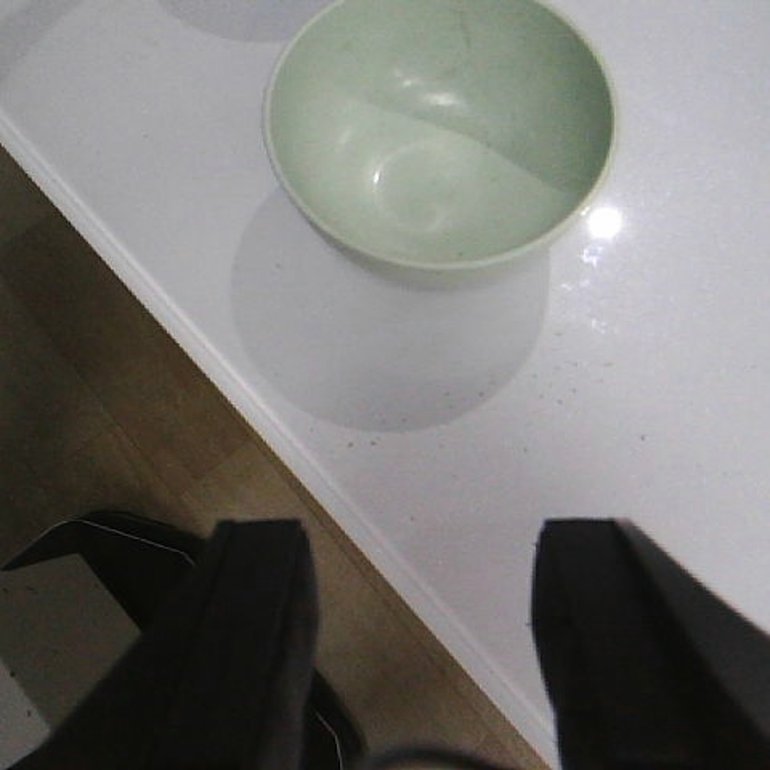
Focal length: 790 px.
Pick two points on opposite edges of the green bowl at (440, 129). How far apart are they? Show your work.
Actual size ~ 12.7 cm
Opposite edges: (265, 134), (611, 134)
Size in the image = 611 - 265 = 346 px
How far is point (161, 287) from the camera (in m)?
0.340
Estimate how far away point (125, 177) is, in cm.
35.9
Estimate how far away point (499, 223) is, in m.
0.342
